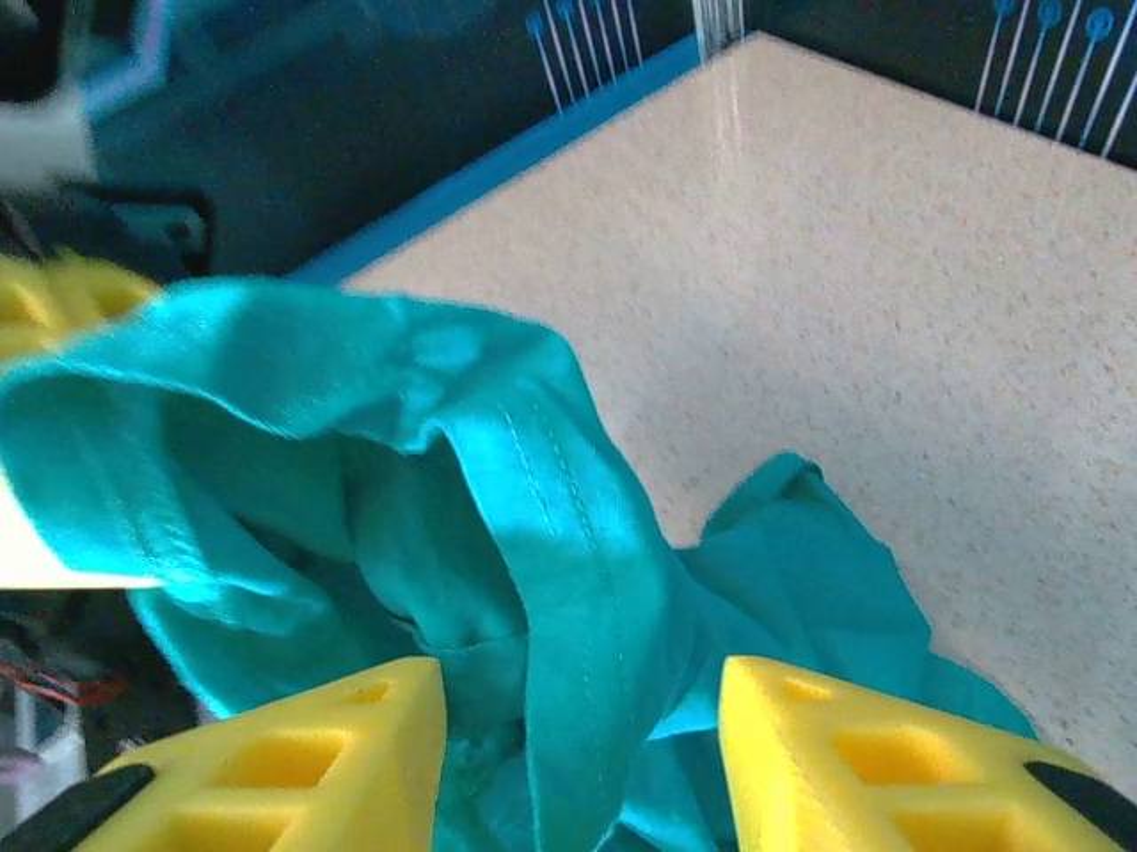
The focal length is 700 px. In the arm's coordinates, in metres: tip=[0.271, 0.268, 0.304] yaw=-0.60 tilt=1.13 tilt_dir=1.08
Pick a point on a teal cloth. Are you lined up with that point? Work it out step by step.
Teal cloth: pixel (352, 480)
Going straight down, the gripper lands at: (623, 747)
Gap right in the picture ≈ -0.047 m
Gap up in the picture ≈ 0.046 m
Picture right, in the arm's axes = (cos(yaw), sin(yaw)) = (cos(-0.60), sin(-0.60)) = (0.825, -0.565)
Picture up, in the arm's axes = (-sin(yaw), cos(yaw)) = (0.565, 0.825)
Move = gap right × picture right + gap up × picture up = -0.047 × (0.825, -0.565) + 0.046 × (0.565, 0.825) = (-0.013, 0.065) m
Goal = tip + move = (0.271, 0.268) + (-0.013, 0.065) = (0.258, 0.333) m
Length of the move = √((-0.013)² + 0.065²) = 0.066 m
Lined up (within 0.02 m)? 0.066 ≥ 0.02, so no
